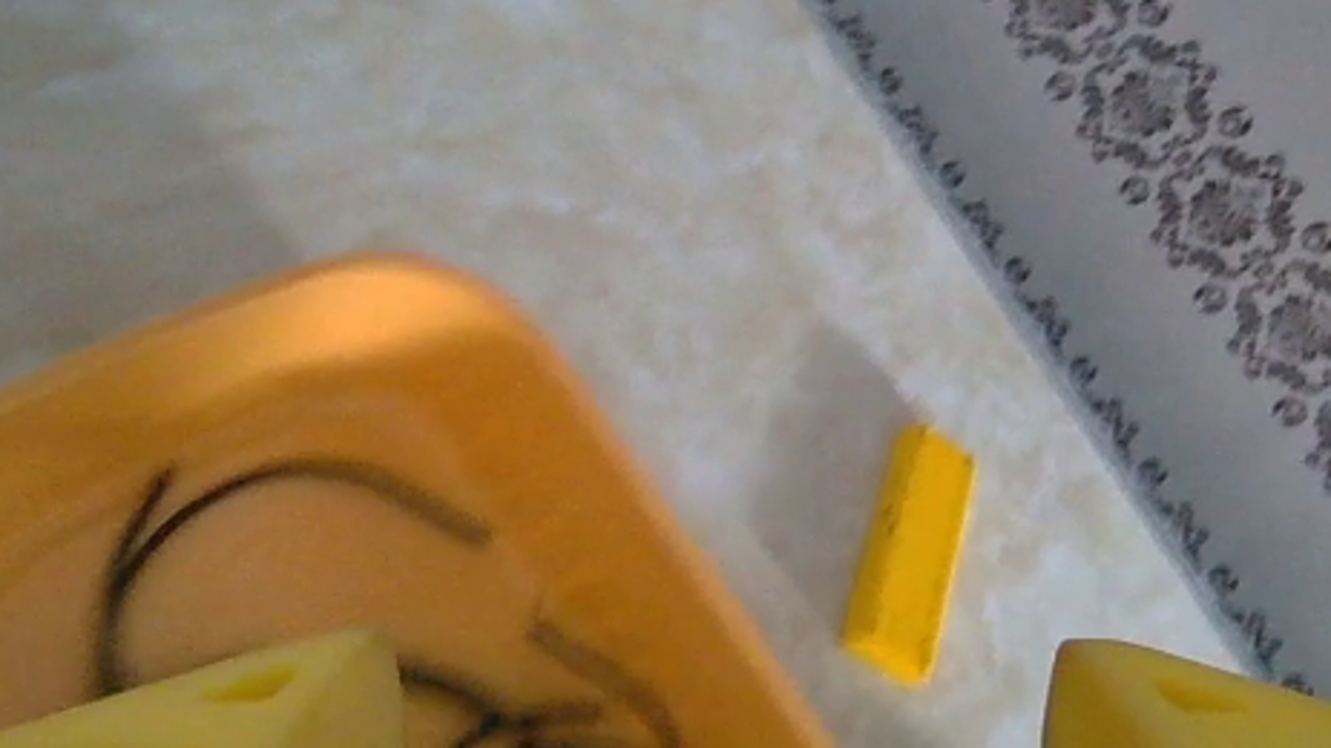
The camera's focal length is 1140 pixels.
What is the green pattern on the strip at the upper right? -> The pattern isn't green; it is a dark grey-brown ornamental design.
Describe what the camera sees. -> A small yellow block lies on a pale, mottled surface, with an orange object with rounded corners and black curved lines to its left. A greyish-white strip with a dark ornamental pattern runs along the upper right. Two pale yellow gripper fingertips show at the bottom edge.
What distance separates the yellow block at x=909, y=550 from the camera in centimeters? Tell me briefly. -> 39.2 cm, roughly.
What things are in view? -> There is a yellow block, an orange object with black lines on it, a patterned greyish-white strip, a pale mottled surface and two yellow gripper fingertips.
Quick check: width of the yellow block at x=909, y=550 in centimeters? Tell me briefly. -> Something like 3.3 cm.
